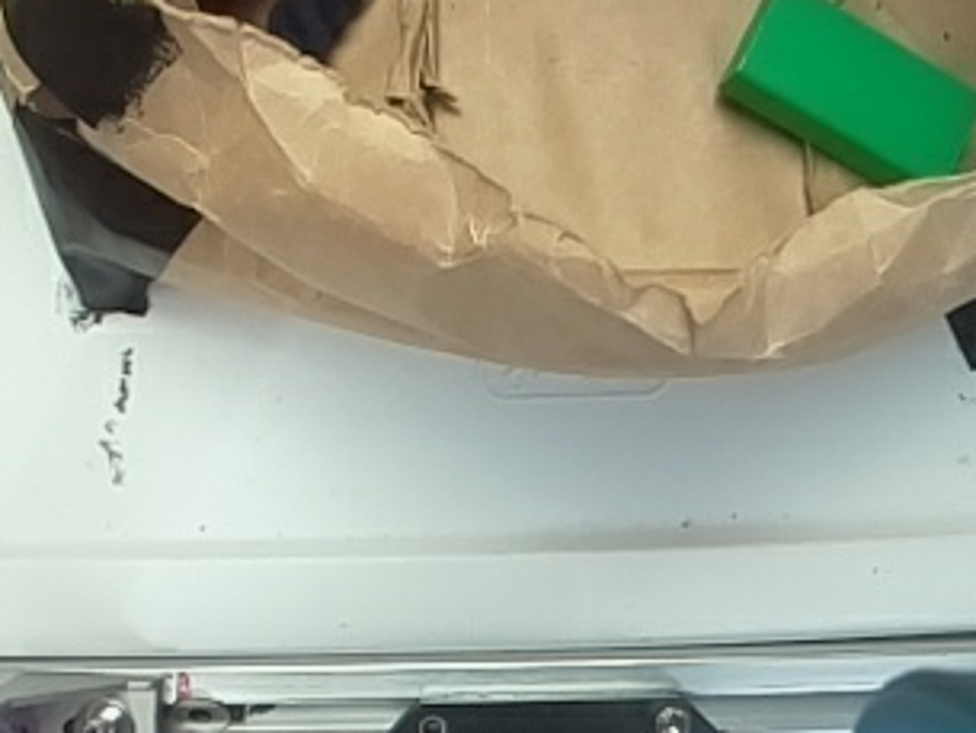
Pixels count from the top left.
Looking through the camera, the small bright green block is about 259 millimeters away.
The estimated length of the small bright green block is 63 millimeters.
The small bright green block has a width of 32 millimeters.
